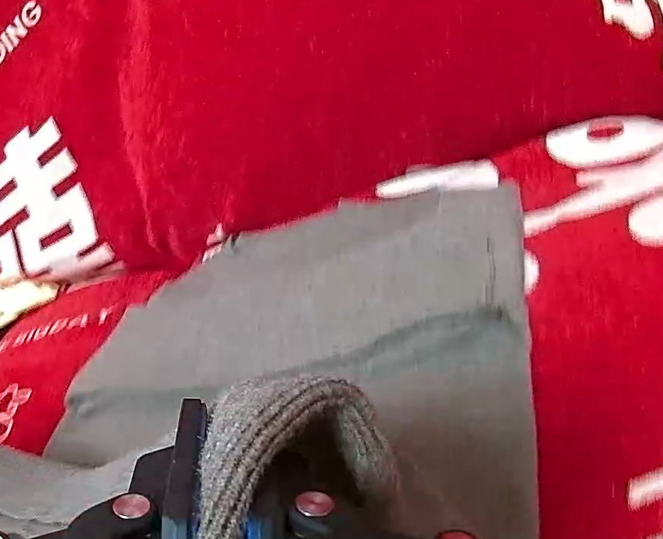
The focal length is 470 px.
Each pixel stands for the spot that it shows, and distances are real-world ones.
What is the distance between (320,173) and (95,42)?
329 mm

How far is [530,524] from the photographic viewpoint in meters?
0.17

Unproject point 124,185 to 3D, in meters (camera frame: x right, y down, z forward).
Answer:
(-0.263, -0.112, 0.562)

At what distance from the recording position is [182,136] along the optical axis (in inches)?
19.00

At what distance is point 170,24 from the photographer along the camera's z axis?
438 mm

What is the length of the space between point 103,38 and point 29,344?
0.43 meters

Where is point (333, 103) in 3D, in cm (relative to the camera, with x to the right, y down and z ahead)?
(0.6, -15.4, 42.3)

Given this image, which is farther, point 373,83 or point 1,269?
point 1,269

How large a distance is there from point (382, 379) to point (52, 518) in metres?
0.19

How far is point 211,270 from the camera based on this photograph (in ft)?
1.64

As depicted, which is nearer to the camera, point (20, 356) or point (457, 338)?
point (457, 338)

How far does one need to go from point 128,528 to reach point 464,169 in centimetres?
42.2

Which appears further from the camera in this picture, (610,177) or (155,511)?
(610,177)

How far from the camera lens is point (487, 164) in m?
0.41

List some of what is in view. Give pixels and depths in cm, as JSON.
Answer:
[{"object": "ribbed hem", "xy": [290, 409], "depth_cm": 9.5}]

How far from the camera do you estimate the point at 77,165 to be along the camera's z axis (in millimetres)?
565

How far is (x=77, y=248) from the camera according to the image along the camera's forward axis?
611 mm

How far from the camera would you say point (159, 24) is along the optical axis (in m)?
0.44
